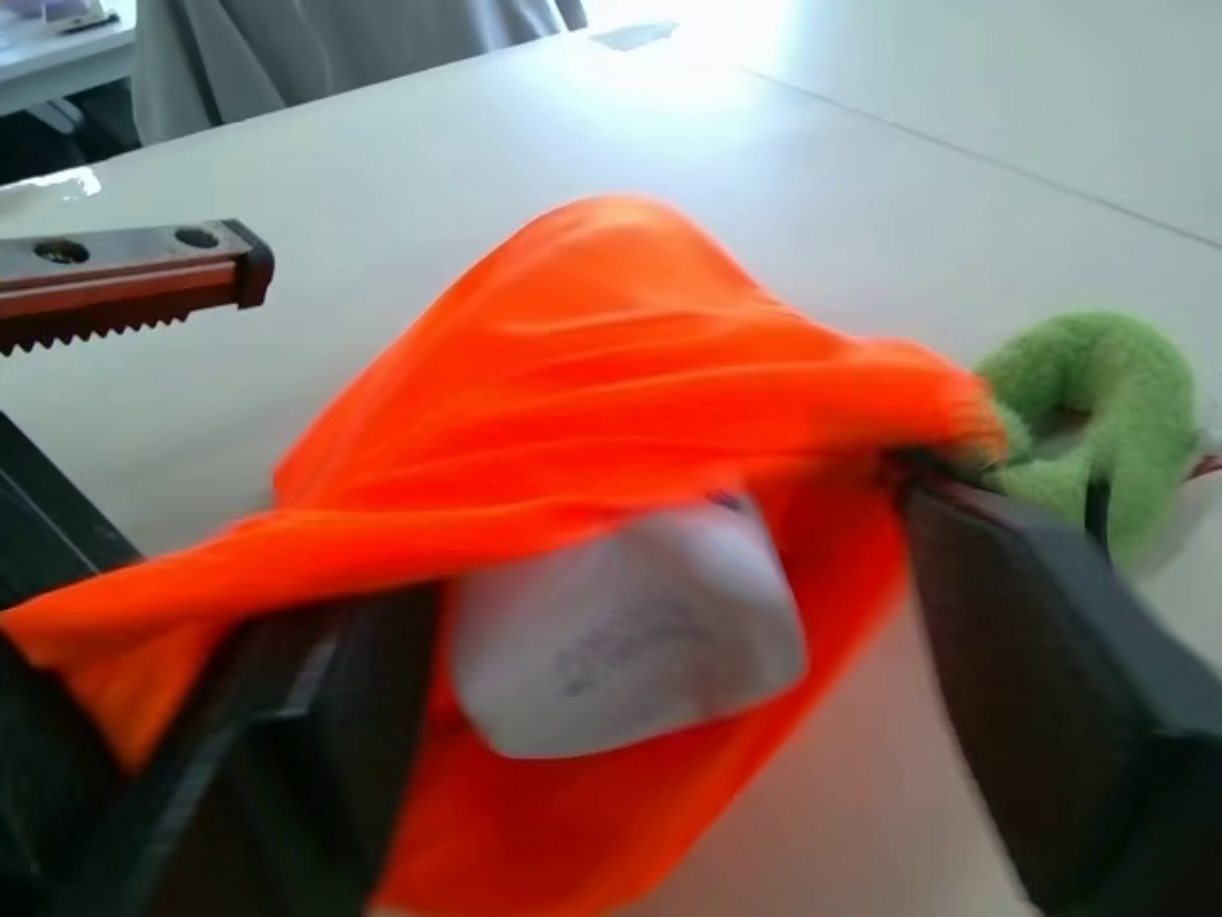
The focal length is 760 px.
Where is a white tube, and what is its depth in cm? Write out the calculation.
Position in the image: (631, 631)
Edge pixels: (452, 684), (788, 586)
Size in pixels = √((788 − 452)² + (684 − 586)²) = 350 px
Actual size ≈ 4.1 cm
Depth = focal length × actual size ÷ size in pixels = 760 × 4.1 ÷ 350 = 8.9 cm
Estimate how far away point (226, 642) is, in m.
0.07
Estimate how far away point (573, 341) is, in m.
0.10
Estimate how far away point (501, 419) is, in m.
0.09
